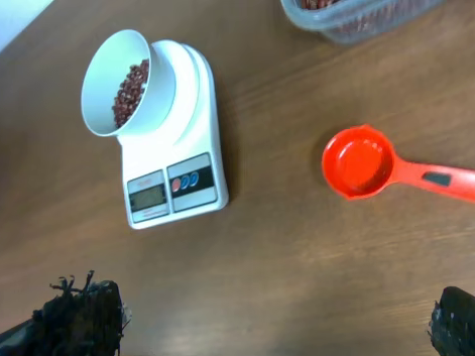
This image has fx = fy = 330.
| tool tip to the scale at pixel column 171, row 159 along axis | 28.7cm. |
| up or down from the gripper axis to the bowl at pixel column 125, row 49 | Up. |
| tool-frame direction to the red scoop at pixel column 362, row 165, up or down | Down. |
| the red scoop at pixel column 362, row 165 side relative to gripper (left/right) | Right. |
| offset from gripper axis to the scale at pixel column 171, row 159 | Left: 13.2cm; down: 6.6cm. |
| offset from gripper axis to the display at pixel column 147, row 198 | Left: 16.8cm; down: 11.5cm. |
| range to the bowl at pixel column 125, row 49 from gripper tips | 39.2cm. |
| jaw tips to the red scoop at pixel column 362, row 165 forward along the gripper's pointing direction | 19.1cm. |
